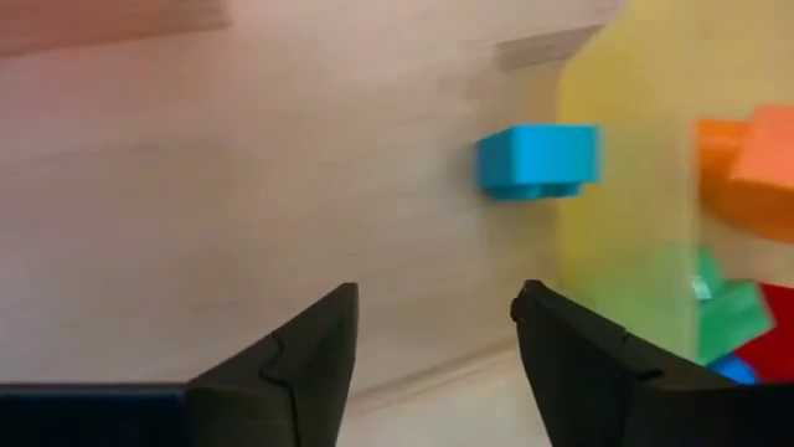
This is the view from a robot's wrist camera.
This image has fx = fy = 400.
<question>How far is the light-blue block at (536,163) from me, looking through this camera? Reply in plain English.</question>
<answer>Depth: 130 mm.</answer>
<question>How far does the light-blue block at (536,163) extend at its longest? Reply in plain English.</question>
<answer>It's about 44 mm long.</answer>
